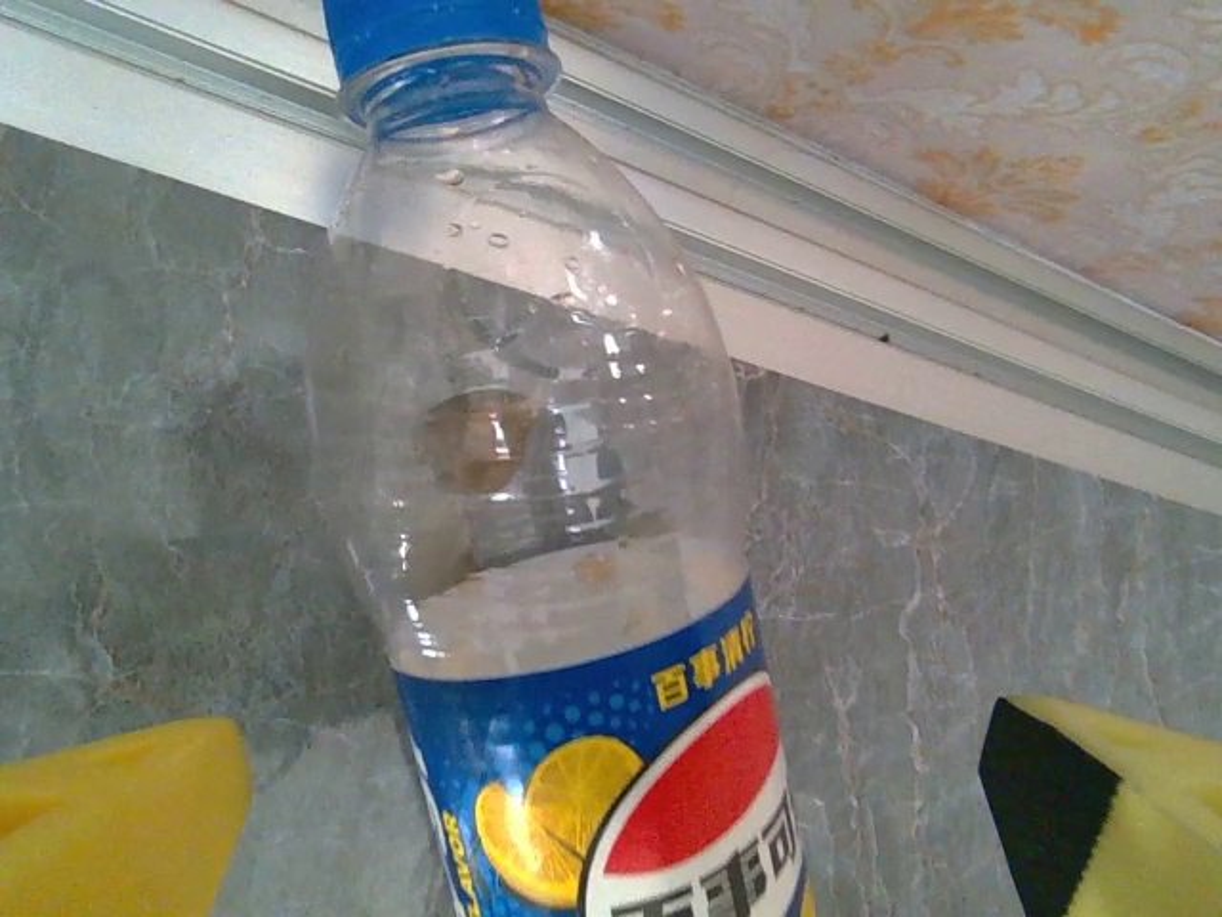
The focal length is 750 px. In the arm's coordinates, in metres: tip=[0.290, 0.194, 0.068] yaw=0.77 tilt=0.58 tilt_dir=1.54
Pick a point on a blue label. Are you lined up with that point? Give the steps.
Blue label: pixel (604, 788)
Spot straight below the gripper: (611, 738)
Error right in the picture ≈ -0.001 m
Error up in the picture ≈ -0.006 m
Picture right, in the arm's axes = (cos(yaw), sin(yaw)) = (cos(0.77), sin(0.77)) = (0.718, 0.696)
Picture up, in the arm's axes = (-sin(yaw), cos(yaw)) = (-0.696, 0.718)
Move = error right × picture right + error up × picture up = -0.001 × (0.718, 0.696) + (-0.006) × (-0.696, 0.718) = (0.003, -0.005) m
New position = tip + move = (0.290, 0.194) + (0.003, -0.005) = (0.293, 0.189) m
Length of the move = √(0.003² + (-0.005)²) = 0.006 m
Lined up (within 0.02 m)? 0.006 < 0.02, so yes
